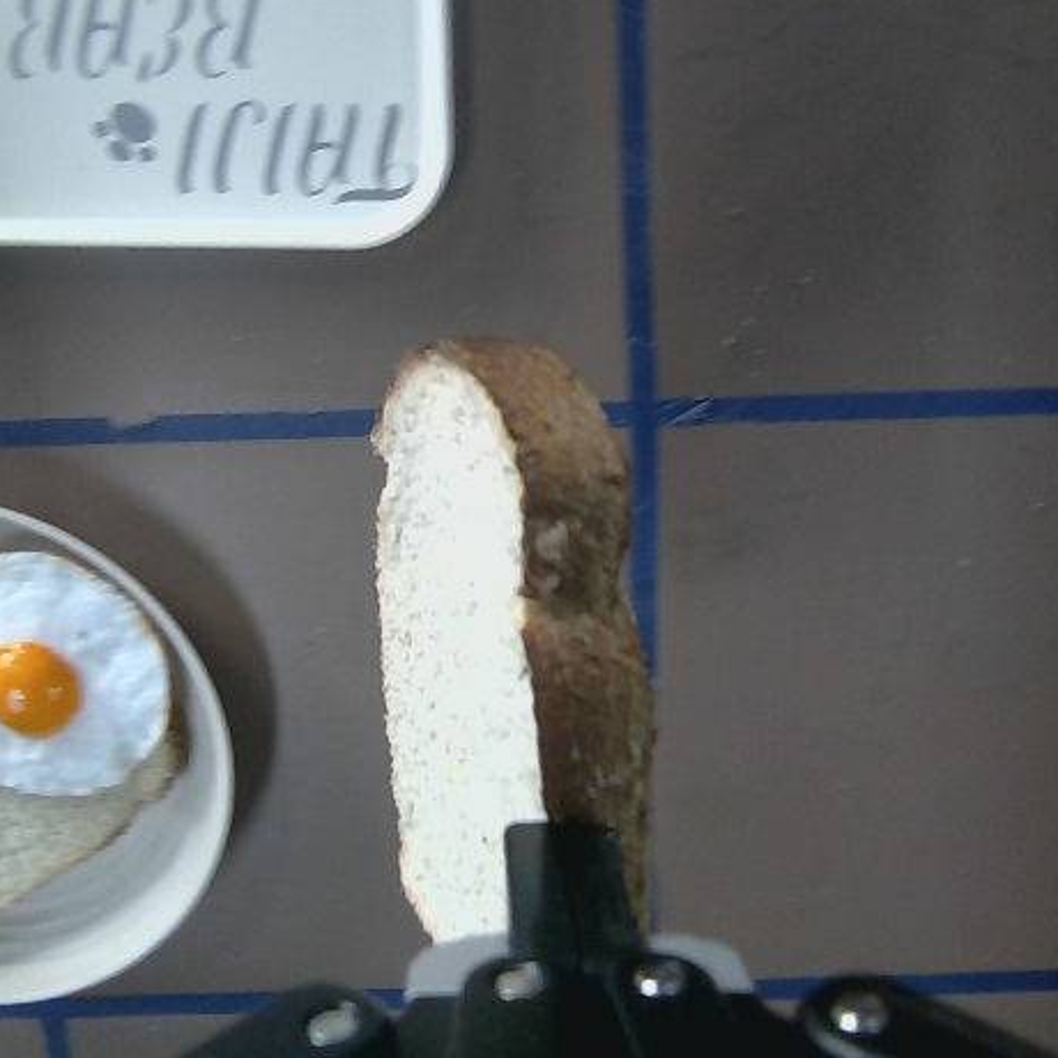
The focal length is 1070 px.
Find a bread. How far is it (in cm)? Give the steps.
Location: (516, 691)
Edge pixels: (485, 339), (529, 820)
Apparent size = sqrt((529 - 485)^2 + (820 - 339)^2) = 483 px
Physical size: about 8.0 cm
Distance = focal length * physical size / apparent size = 1070 * 8.0 / 483 = 17.7 cm
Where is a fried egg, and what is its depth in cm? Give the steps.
Location: (37, 661)
Edge pixels: (40, 553), (40, 794)
Apparent size = 794 - 553 = 241 px
Physical size: about 8.6 cm
Distance = focal length * physical size / apparent size = 1070 * 8.6 / 241 = 38.2 cm
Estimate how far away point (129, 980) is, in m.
0.43
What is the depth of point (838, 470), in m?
0.38
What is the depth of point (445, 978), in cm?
12.6
